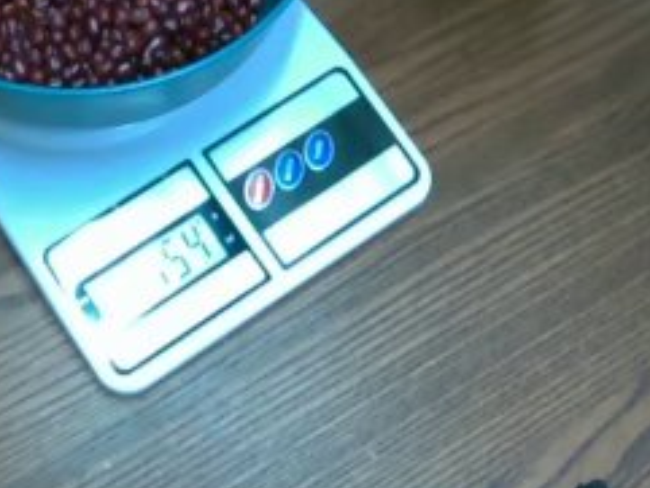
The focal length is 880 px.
<question>For this image, determine the depth of pixel (546, 44). Don't use digits.</question>
<answer>forty centimetres</answer>
<question>Guess how far pixel (6, 6) is from the lens. Don't use digits.</question>
<answer>thirty-one centimetres</answer>
<question>Would pixel (648, 130) be more than 70 centimetres from the camera in this shot? Yes or no?</question>
<answer>no</answer>
